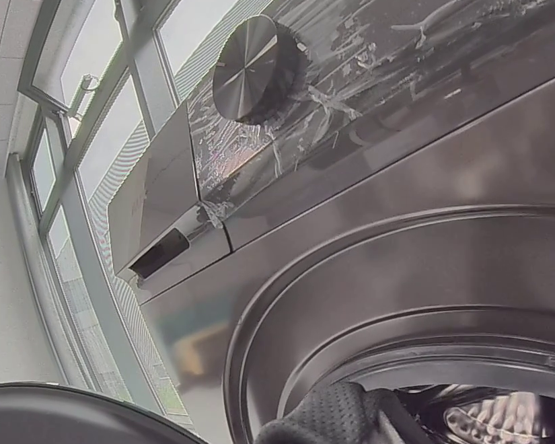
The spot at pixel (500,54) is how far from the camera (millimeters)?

Approximately 105 millimeters.

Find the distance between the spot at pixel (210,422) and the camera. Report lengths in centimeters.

Maybe 33.6 centimeters.

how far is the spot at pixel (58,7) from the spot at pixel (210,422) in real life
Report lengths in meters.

They're about 2.611 meters apart.

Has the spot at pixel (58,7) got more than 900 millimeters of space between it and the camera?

yep

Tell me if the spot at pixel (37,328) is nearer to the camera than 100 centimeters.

nope

